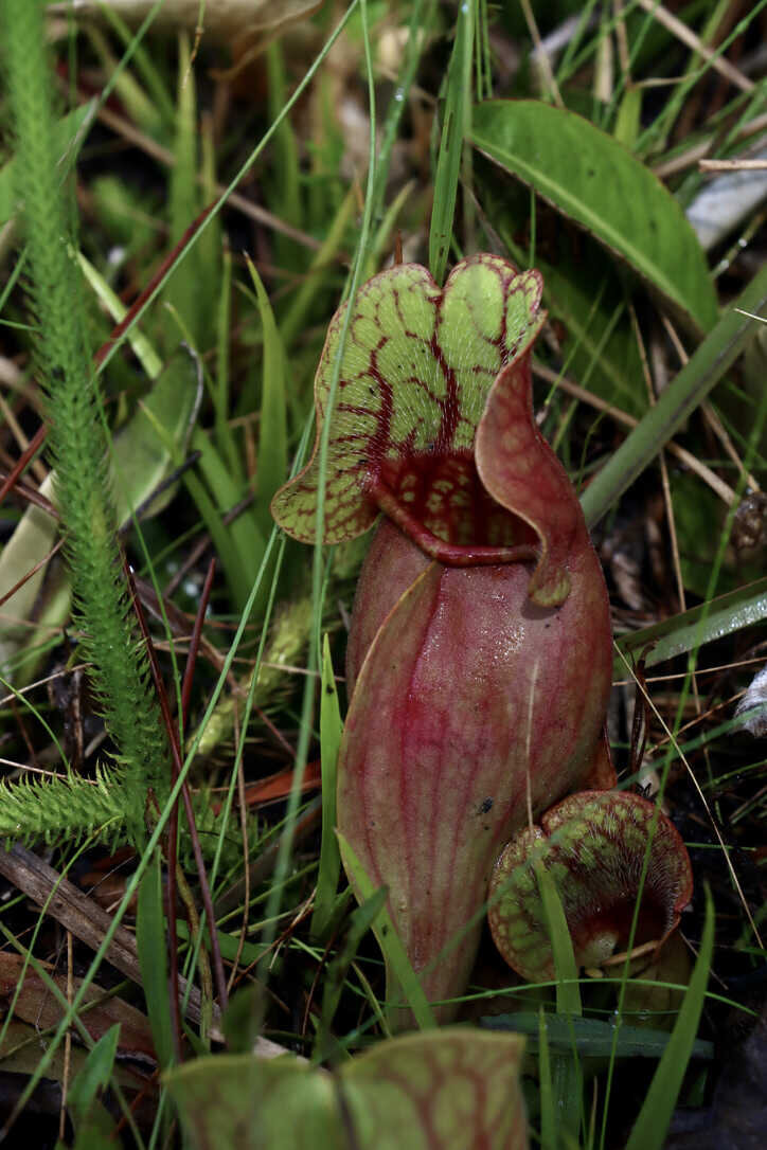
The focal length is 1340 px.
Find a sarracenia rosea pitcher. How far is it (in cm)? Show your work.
Location: (457, 595)
Edge pixels: (445, 1014), (457, 267)
Span in pixels = √((457 − 445)² + (1014 − 267)²) = 747 px
Real span ≈ 14.3 cm
Distance = focal length × real span / span in pixels = 1340 × 14.3 / 747 = 25.7 cm
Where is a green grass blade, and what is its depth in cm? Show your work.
Location: (327, 798)
Edge pixels: (323, 936), (325, 635)
Span in pixels = √((325 − 323)² + (936 − 635)²) = 301 px
Real span ≈ 5.9 cm
Distance = focal length × real span / span in pixels = 1340 × 5.9 / 301 = 26.3 cm
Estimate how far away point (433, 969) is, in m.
0.262
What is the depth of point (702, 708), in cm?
31.4
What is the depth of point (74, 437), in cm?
24.8
